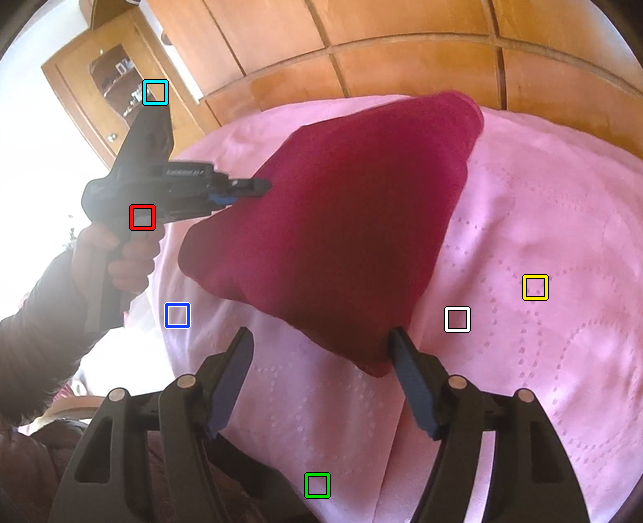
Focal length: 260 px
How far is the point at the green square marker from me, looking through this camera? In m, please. around 0.107 meters
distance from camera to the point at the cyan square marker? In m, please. around 1.506 meters
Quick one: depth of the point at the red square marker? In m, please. around 0.188 meters
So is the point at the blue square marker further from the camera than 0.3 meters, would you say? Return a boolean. false
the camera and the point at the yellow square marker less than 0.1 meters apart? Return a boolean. false
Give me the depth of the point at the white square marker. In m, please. around 0.143 meters
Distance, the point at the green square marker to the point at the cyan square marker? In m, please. around 2.598 meters
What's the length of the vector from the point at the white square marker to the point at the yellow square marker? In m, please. around 0.066 meters
